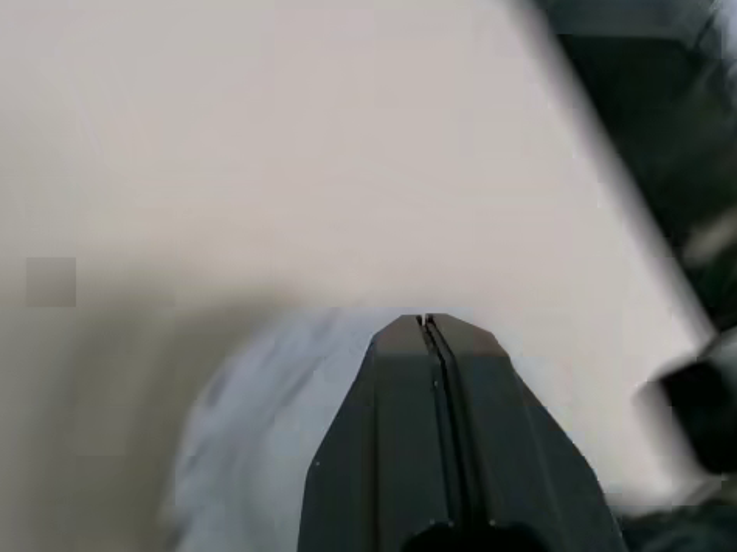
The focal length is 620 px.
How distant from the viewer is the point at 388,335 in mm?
85

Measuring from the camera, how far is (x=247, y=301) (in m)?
0.193

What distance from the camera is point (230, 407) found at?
16.0 cm

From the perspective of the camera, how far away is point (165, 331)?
17.0 cm

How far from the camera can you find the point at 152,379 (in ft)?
0.530

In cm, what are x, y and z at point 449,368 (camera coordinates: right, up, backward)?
(1.0, -1.1, -7.4)

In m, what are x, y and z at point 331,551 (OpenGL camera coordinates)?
(-0.004, -0.026, -0.057)

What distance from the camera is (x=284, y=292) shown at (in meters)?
0.205

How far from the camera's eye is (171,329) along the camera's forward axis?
0.563 ft

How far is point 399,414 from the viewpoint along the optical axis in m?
0.067

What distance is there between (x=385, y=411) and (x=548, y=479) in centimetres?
1.8

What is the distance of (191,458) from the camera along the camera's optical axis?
0.154m

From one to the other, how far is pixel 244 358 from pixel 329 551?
117mm

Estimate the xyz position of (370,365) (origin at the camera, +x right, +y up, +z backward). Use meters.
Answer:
(0.000, -0.011, -0.077)
